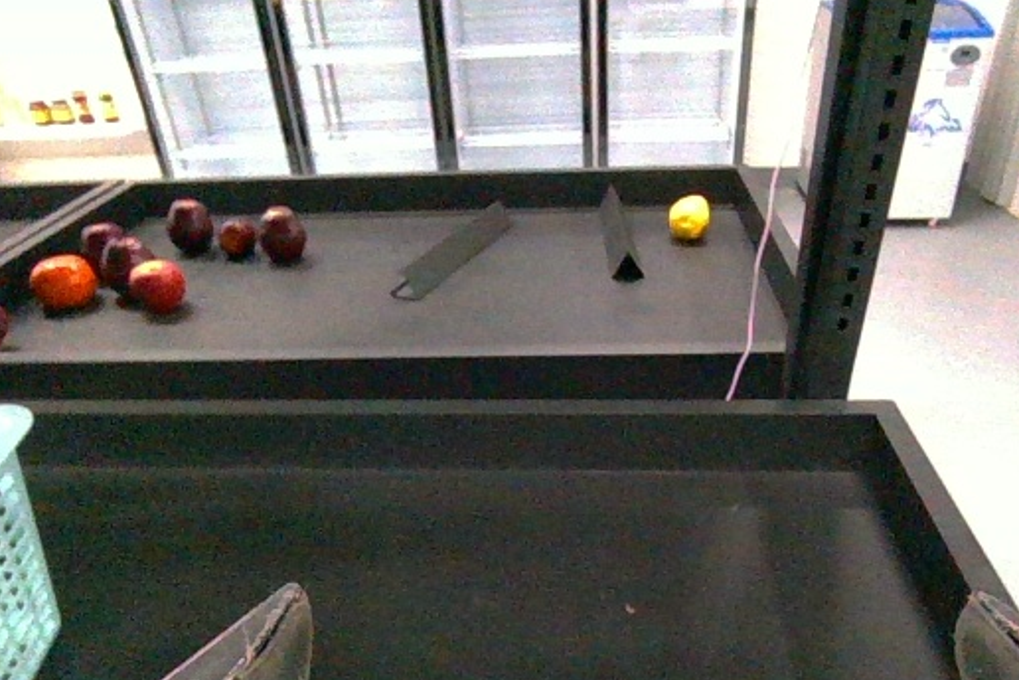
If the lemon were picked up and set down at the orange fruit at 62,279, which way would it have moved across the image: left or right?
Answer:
left
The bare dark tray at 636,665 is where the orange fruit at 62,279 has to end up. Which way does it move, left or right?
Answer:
right
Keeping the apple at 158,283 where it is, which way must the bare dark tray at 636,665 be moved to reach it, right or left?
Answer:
left
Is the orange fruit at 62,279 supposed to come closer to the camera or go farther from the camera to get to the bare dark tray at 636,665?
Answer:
closer
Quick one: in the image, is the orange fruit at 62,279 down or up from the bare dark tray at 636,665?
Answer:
up
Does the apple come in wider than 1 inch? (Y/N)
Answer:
Y
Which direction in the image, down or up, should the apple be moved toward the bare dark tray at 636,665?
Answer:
down
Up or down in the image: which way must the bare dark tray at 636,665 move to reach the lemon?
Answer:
up
